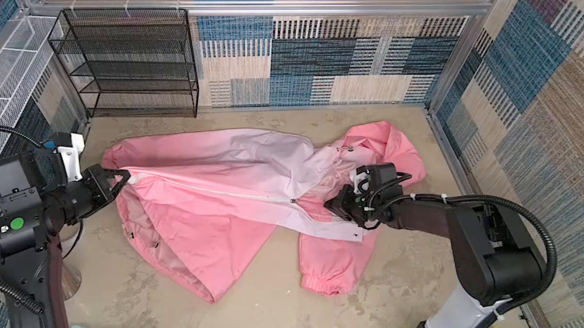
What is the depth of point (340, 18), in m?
1.019
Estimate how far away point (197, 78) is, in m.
1.139
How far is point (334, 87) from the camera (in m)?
1.216
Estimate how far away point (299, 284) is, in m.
0.856
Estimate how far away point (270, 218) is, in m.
0.882
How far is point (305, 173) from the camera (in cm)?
97.3
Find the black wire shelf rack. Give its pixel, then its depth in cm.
(123, 63), 111.9 cm
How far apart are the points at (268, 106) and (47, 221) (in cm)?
88.9
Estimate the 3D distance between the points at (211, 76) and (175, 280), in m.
0.620
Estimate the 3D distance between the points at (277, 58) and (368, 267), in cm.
64.1
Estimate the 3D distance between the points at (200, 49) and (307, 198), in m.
0.535
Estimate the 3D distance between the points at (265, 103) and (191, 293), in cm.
66.4
